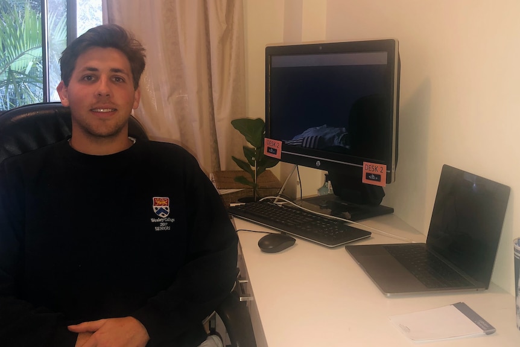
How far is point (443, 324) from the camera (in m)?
0.789
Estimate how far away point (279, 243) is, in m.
1.147
